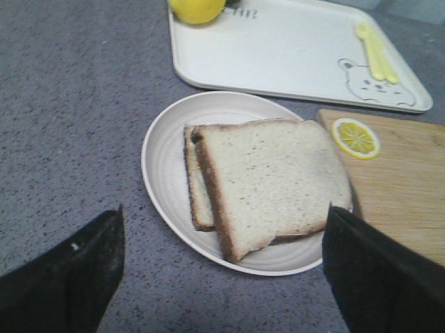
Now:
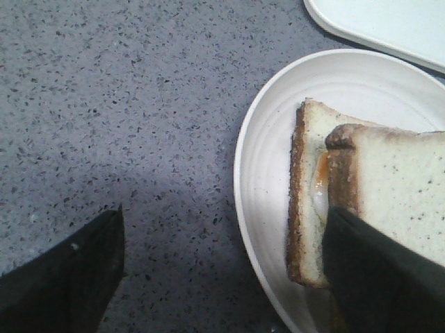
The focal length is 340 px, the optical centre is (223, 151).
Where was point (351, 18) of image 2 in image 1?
[212, 76]
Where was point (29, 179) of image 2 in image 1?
[11, 204]
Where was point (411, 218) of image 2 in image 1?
[247, 168]
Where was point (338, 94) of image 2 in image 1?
[209, 120]
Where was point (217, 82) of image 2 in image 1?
[128, 128]
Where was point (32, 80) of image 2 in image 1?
[2, 148]
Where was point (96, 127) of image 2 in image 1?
[50, 168]
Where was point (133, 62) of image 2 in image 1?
[68, 126]
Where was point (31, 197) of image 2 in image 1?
[15, 214]
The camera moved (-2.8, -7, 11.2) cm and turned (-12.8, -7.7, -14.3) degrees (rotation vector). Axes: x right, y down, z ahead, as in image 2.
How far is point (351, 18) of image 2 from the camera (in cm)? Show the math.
Match in image 1: (212, 76)
Lens distortion: small
With the camera's turn undone = (212, 76) rotated by (12.8, 7.7, 14.3) degrees = (289, -4)
Shift in x = 289 − 351 = -62 px
Pixels from centre = 289 − 223 = 66 px
Depth = (focal length × move right − pixels from centre × move ahead) ÷ shift = (340 × (-2.8) − 66 × 11.2) ÷ (-62) = (-952 − 739.2) ÷ (-62) = -1691.2 ÷ (-62) = 27.3 cm
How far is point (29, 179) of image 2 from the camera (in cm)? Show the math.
Match in image 1: (11, 204)
Lens distortion: small
With the camera's turn undone = (11, 204) rotated by (12.8, 7.7, 14.3) degrees = (72, 82)
Shift in y = 82 − 179 = -97 px
Pixels from centre = 82 − 151 = -69 px
Depth = (focal length × move down − pixels from centre × move ahead) ÷ shift = (340 × (-7) − (-69) × 11.2) ÷ (-97) = (-2380 − (-772.8)) ÷ (-97) = -1607.2 ÷ (-97) = 16.6 cm
